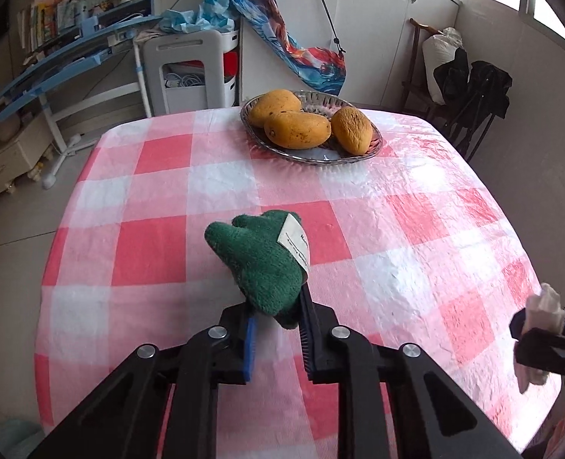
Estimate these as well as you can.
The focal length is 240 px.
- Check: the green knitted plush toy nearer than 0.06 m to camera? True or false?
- false
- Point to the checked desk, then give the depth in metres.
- <410, 227>, 0.181 m
